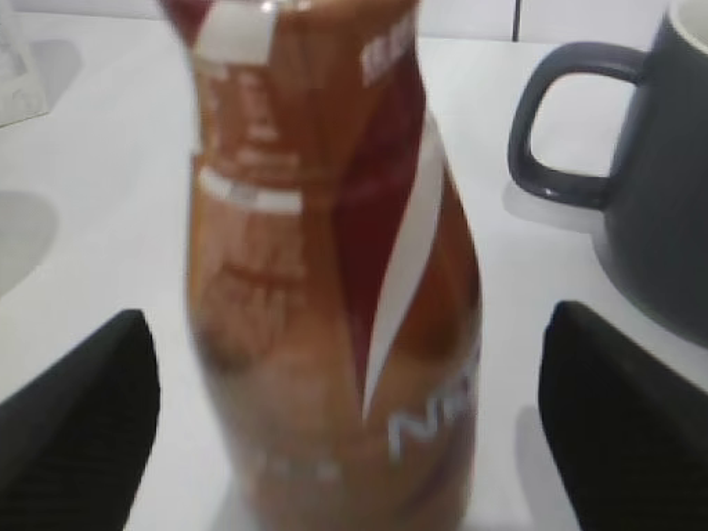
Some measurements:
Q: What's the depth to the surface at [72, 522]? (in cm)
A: 9.2cm
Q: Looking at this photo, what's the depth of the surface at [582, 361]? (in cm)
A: 10.4cm
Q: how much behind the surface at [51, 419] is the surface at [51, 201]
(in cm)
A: 18.6cm
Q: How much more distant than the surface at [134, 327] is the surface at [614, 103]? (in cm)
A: 18.2cm
